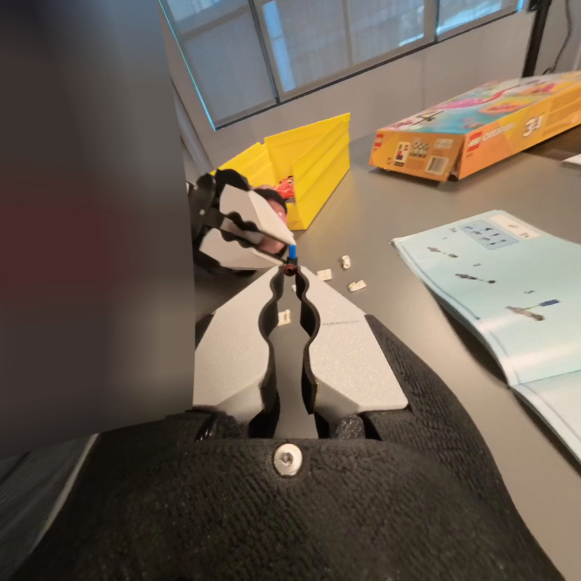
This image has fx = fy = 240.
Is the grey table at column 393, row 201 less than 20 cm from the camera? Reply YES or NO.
NO
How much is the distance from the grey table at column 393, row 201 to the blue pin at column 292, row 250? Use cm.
about 28.4 cm
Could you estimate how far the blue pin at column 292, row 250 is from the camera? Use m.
about 0.165 m
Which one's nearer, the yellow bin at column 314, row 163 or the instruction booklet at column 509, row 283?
the instruction booklet
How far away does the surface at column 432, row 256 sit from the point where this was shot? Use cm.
about 25.8 cm
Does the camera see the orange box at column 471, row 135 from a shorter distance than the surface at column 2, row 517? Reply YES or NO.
NO
